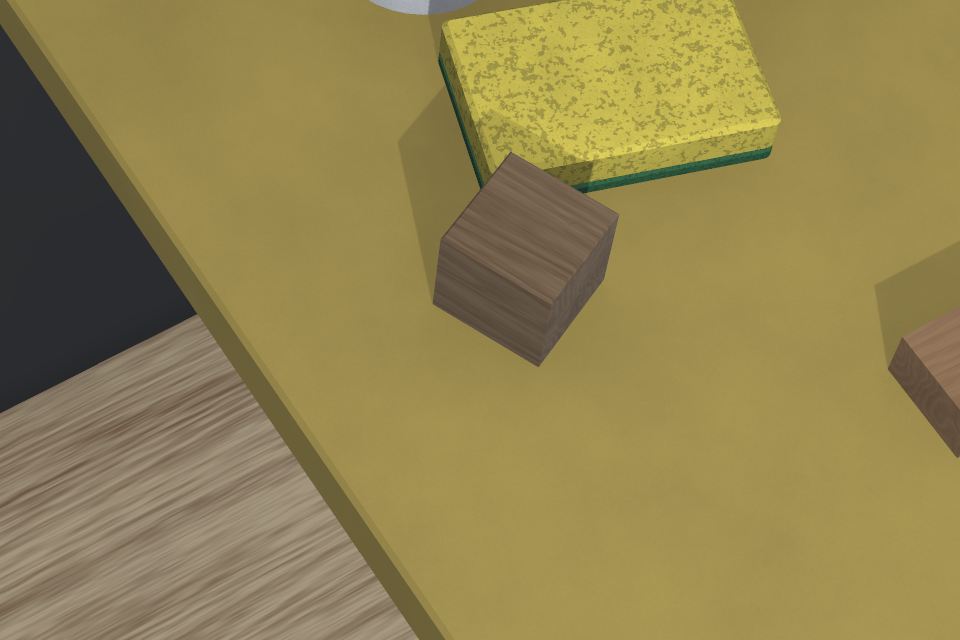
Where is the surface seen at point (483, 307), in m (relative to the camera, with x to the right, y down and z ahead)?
(0.001, -0.004, 0.827)

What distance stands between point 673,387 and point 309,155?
0.157 meters

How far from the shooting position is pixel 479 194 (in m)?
0.819

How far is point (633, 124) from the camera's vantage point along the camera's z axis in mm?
863

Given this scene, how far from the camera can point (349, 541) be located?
1534mm

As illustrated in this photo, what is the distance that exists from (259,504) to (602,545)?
2.495ft

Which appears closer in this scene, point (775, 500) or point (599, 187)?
point (775, 500)

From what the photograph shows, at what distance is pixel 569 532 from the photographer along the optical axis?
0.806 metres

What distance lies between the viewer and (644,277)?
859mm

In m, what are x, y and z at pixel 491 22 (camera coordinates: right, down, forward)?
(0.004, -0.108, 0.881)

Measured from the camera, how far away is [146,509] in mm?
1534

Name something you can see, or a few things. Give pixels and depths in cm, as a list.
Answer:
- sponge (608, 89): 87.0 cm

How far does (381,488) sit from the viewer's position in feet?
2.653

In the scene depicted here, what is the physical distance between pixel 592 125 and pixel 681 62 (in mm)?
45

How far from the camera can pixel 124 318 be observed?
1.557 meters

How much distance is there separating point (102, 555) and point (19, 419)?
0.112m

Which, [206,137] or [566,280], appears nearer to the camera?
[566,280]
